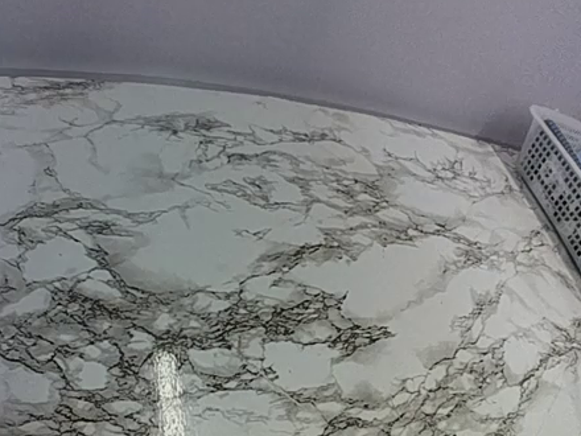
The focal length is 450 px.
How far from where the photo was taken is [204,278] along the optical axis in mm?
351

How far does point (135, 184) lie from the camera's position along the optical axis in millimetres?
386

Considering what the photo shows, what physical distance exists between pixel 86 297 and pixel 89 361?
0.165 ft

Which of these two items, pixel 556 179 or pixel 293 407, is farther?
pixel 556 179

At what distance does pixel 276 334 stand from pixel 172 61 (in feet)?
1.14

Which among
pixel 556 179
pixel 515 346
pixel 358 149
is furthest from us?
pixel 556 179

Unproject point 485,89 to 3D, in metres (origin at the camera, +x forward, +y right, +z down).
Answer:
(0.653, 0.314, -0.208)

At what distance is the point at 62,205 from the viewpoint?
343 millimetres

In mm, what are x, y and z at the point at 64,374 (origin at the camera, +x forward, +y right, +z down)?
(261, -153, 105)

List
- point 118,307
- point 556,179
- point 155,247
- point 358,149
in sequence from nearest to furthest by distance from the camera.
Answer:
point 118,307
point 155,247
point 358,149
point 556,179

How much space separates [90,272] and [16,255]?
6.3 cm

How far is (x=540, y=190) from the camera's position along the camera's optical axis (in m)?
0.64

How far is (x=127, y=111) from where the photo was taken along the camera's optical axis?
442mm

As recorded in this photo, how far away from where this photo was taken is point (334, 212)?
17.92 inches

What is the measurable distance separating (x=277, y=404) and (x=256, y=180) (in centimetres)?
22.3

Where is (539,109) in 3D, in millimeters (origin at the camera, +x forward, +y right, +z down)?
(640, 407, -181)

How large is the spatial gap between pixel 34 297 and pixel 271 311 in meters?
0.19

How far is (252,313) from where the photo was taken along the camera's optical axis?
34.7 centimetres

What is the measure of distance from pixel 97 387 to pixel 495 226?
512mm

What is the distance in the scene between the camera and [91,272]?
0.32 metres

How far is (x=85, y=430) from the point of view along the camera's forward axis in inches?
9.61

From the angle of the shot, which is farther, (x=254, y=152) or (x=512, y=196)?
(x=512, y=196)

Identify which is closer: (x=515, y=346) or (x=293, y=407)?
(x=293, y=407)
